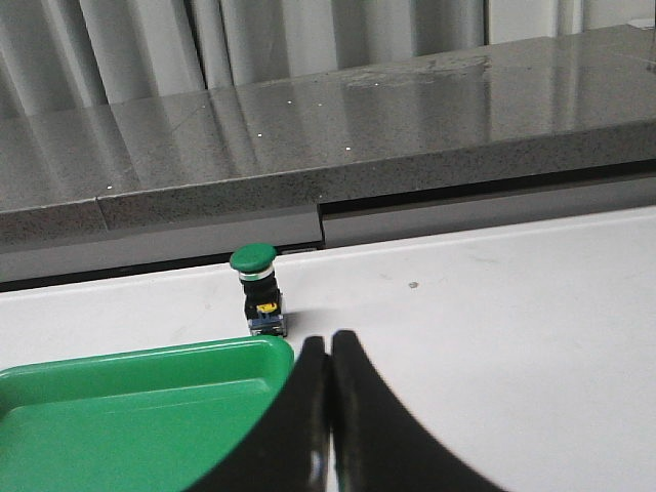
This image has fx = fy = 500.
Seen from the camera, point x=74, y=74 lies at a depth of 110.7 centimeters.
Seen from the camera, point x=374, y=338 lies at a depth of 41.6 centimeters.
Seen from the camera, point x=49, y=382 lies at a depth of 40.1 centimeters.
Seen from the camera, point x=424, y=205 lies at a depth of 55.5 centimeters.
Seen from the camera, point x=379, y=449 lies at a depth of 6.9 centimeters.
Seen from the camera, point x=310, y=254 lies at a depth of 55.9 centimeters.
